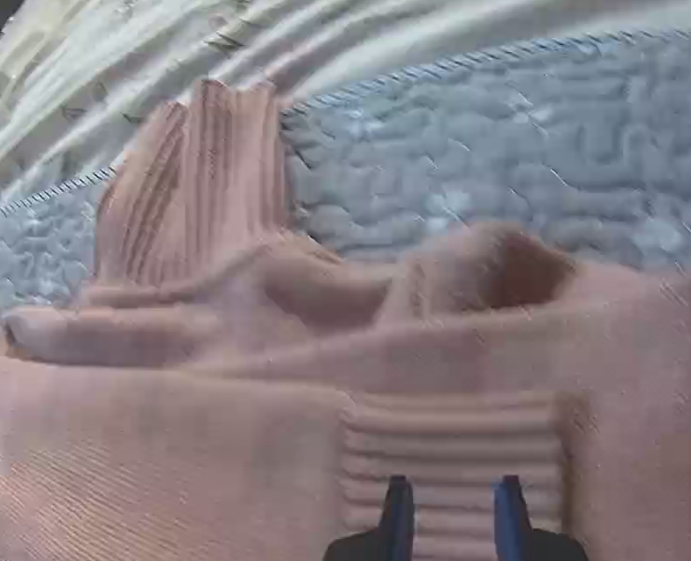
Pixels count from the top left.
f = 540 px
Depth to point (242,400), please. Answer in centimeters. 22.1
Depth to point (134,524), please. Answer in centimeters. 23.1
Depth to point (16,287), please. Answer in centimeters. 39.1
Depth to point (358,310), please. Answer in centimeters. 22.7
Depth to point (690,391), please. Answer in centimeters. 12.7
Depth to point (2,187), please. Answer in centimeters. 49.0
